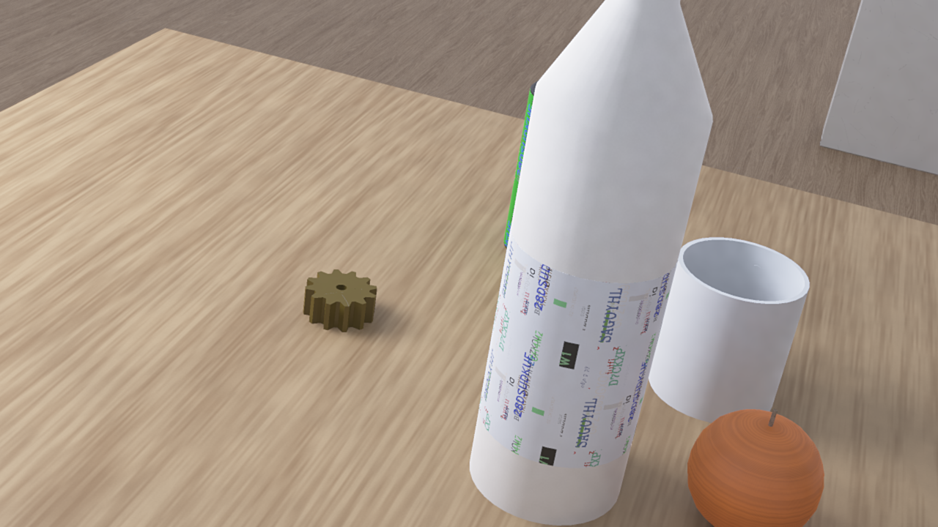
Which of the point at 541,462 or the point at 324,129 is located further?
the point at 324,129

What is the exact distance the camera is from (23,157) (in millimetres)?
989

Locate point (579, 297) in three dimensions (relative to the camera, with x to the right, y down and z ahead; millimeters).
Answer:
(54, 17, 624)

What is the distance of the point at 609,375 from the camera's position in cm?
64.8

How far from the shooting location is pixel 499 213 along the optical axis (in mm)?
1020

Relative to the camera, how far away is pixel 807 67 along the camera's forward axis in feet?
12.417

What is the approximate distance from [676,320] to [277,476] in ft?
0.878

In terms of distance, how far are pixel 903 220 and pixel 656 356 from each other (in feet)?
1.341

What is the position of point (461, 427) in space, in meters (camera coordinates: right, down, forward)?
(-0.005, 0.099, 0.760)

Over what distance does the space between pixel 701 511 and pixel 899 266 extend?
16.96 inches

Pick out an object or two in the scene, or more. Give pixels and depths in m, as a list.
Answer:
- mug [726,331]: 0.770 m

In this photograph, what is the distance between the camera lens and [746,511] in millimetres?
669

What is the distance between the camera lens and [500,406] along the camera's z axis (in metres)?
0.676

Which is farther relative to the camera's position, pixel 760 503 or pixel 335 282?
pixel 335 282

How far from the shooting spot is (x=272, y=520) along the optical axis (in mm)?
664

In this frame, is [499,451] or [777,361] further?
[777,361]

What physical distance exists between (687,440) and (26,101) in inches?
25.39

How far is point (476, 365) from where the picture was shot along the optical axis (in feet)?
2.693
